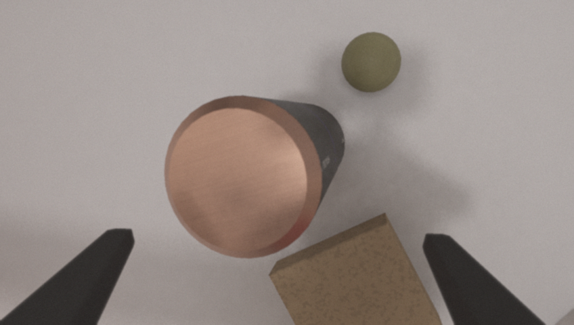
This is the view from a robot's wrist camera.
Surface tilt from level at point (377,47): 25 degrees
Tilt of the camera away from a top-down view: 14 degrees
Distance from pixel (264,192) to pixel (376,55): 11.9 cm
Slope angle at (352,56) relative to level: 37 degrees
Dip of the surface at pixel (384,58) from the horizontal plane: 25 degrees
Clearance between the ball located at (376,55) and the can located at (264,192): 2.1 cm
